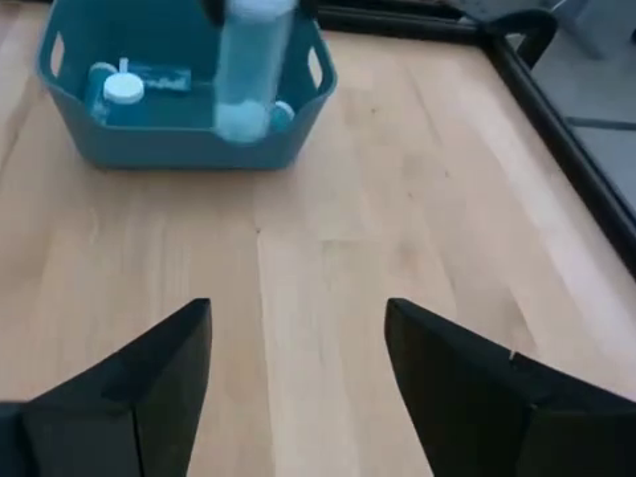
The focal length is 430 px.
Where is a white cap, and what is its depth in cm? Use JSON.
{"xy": [123, 84], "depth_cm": 29.6}
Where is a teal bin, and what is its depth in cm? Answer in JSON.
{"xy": [158, 32], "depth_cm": 36.9}
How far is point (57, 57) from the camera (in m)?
0.34
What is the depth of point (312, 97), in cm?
34.5
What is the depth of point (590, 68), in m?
2.40
